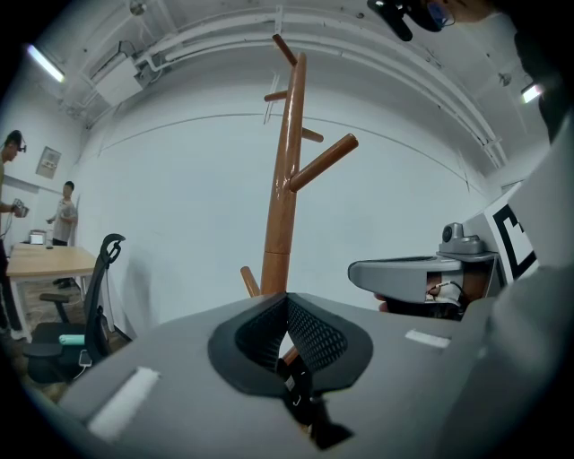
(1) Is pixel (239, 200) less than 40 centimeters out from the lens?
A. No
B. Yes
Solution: A.
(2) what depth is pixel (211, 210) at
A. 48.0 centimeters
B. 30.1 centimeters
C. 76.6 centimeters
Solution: C.
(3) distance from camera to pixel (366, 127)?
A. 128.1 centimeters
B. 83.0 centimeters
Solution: B.
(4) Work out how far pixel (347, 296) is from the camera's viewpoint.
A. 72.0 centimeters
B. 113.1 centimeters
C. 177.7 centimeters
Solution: A.
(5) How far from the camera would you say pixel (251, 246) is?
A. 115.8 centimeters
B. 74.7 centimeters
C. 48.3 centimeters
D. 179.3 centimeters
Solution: B.
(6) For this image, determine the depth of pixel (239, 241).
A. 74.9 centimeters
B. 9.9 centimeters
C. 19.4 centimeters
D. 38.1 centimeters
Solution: A.
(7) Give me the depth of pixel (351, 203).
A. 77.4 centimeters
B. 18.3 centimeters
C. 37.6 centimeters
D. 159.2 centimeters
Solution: A.
